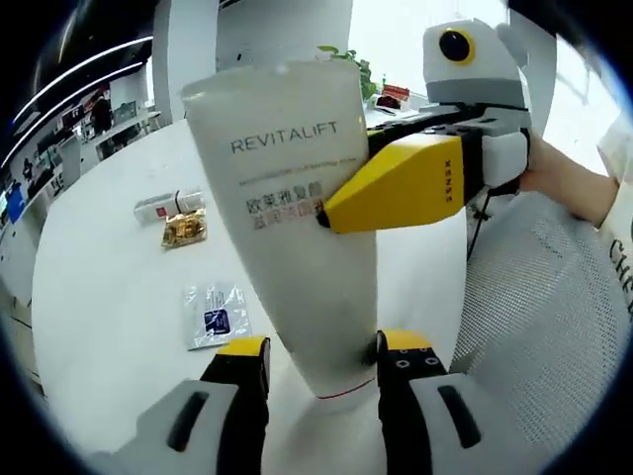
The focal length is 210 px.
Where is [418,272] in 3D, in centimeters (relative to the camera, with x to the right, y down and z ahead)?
(11.0, 4.0, 21.5)

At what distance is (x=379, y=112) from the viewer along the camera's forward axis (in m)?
0.965

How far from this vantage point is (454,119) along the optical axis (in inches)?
3.78

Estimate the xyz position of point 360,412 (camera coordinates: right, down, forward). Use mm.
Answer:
(30, 132, 114)

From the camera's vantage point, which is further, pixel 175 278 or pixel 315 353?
pixel 175 278

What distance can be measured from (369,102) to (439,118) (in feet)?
3.815

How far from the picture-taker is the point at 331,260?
68 mm

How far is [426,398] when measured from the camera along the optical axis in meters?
0.047

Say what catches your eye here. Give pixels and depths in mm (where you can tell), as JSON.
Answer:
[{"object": "flat blue sachet", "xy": [216, 315], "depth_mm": 161}, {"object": "smooth white table", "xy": [109, 277]}]

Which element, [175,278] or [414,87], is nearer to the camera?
[175,278]

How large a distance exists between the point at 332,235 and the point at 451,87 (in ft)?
0.434

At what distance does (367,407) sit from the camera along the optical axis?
0.384 feet

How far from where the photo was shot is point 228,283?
18.7cm

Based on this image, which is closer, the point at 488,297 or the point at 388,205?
the point at 388,205

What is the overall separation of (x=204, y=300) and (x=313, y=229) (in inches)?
6.46

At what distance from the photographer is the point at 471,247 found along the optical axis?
0.250 meters

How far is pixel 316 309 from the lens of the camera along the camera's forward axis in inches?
2.95

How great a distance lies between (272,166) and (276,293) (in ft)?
0.138
